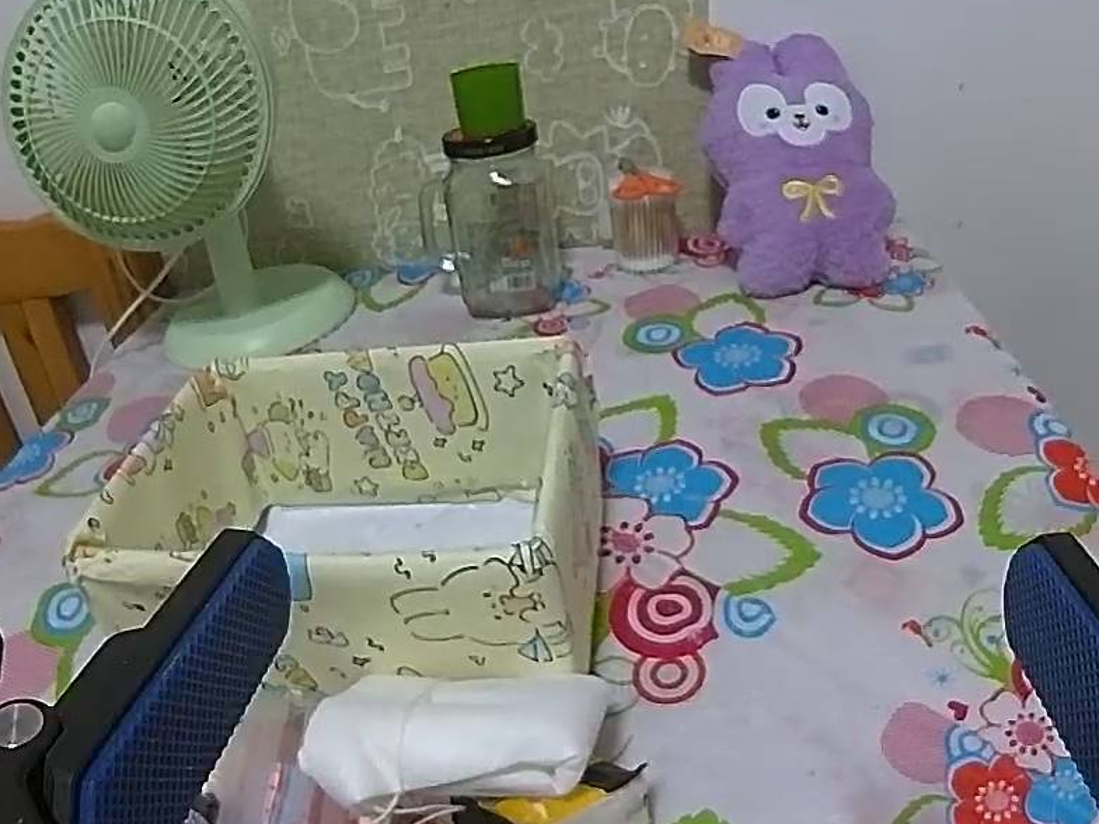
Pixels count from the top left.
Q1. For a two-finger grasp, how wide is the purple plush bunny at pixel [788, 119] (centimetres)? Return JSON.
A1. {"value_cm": 11.7}

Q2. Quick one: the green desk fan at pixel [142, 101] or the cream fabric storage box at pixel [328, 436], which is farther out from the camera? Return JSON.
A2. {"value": "green desk fan"}

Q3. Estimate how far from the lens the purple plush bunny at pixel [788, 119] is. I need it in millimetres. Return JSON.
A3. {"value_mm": 654}

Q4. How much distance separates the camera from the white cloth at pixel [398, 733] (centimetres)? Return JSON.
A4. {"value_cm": 22.1}

